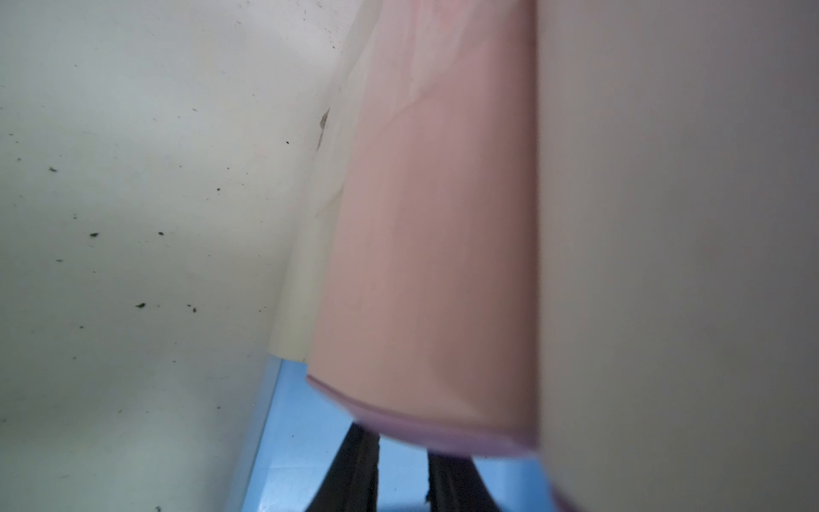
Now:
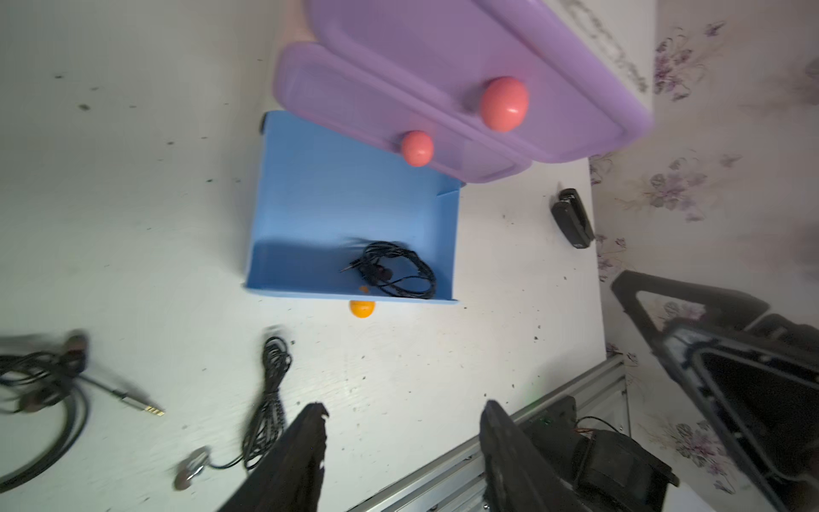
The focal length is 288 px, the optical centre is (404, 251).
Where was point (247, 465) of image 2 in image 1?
out of view
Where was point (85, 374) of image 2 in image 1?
out of view
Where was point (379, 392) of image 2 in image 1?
out of view
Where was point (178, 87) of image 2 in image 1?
[147, 157]
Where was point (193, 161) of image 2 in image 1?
[123, 271]
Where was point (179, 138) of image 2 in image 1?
[114, 230]
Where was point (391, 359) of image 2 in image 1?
out of view
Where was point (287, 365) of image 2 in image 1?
out of view
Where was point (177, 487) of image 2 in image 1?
out of view
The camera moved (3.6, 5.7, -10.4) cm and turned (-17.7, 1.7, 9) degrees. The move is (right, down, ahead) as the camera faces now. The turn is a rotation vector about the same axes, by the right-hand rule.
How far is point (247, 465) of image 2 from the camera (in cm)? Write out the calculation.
In image 1: out of view, so can't triangulate
Estimated depth ≈ 23.7 cm
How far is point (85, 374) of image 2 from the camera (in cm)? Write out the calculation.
In image 1: out of view, so can't triangulate
Estimated depth ≈ 19.4 cm
